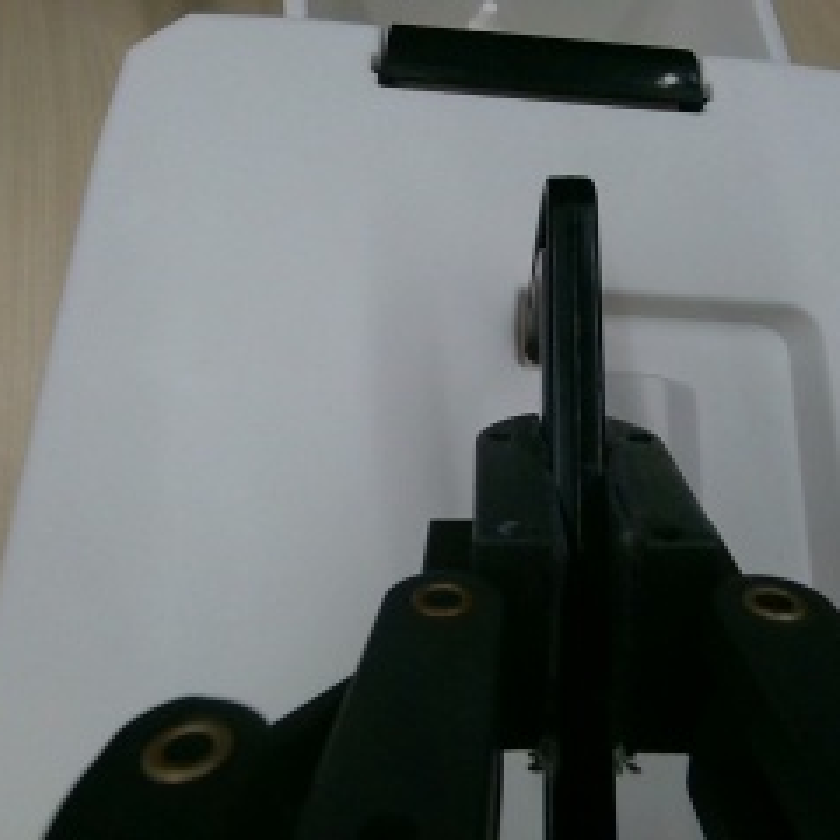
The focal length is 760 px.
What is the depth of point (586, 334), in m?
0.096
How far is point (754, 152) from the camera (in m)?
0.153
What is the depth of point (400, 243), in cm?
13.2
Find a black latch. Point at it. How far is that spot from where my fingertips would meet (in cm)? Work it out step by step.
Where the fingertips would meet: pixel (544, 478), depth ≈ 11.2 cm
Black latch: pixel (540, 64), depth ≈ 14.8 cm
Ahead = object depth - fingertip depth = 14.8 - 11.2 = 3.6 cm
Right of the fingertips ≈ 0.2 cm
Down from the fingertips ≈ -7.8 cm
Distance = √(ahead² + right² + down²) = √(3.6² + 0.2² + (-7.8)²) = 8.6 cm
